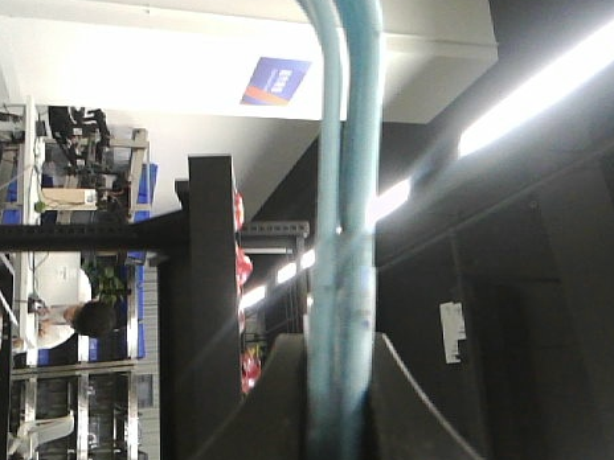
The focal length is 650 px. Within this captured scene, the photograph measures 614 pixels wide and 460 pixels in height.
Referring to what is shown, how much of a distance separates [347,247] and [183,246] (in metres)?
1.804

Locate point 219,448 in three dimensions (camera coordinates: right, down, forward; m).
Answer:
(-0.011, 0.026, 0.080)

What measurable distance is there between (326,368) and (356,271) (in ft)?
0.051

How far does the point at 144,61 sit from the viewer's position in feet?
11.590

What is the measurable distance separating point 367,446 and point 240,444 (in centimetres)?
1.9

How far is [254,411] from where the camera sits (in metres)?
0.088

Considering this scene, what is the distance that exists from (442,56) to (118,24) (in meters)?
1.778

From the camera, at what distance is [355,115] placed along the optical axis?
0.319 feet

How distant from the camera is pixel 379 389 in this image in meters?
0.095

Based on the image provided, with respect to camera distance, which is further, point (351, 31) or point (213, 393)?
point (213, 393)

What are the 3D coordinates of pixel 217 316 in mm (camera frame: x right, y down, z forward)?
(-200, 195, 1482)

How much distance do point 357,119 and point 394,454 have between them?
0.047 meters

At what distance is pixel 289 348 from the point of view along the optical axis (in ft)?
0.354

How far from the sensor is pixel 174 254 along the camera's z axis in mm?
1950

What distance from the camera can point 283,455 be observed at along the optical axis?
78 millimetres

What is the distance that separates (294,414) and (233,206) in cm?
138.5

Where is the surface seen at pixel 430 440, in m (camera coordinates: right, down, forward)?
(0.016, 0.027, 0.083)

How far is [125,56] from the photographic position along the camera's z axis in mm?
3468

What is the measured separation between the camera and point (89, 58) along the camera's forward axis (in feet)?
11.365

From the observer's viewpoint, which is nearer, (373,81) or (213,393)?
(373,81)
